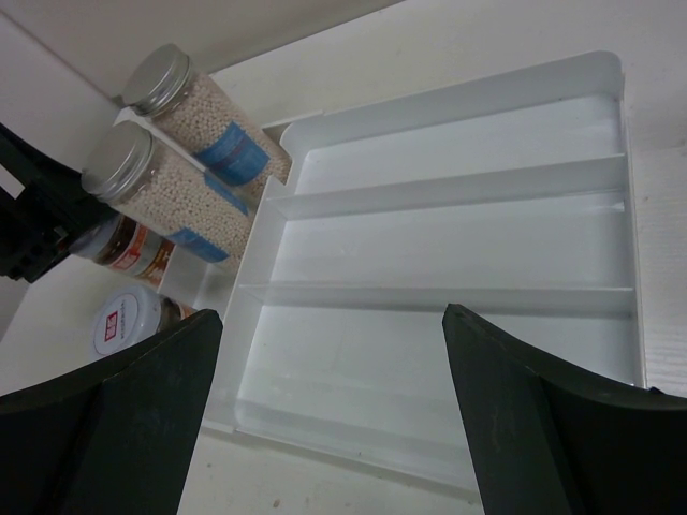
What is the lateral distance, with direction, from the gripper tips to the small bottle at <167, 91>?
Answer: left by 11.9cm
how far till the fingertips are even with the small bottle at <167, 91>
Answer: 20.1cm
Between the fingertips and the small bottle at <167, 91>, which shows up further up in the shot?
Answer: the small bottle at <167, 91>
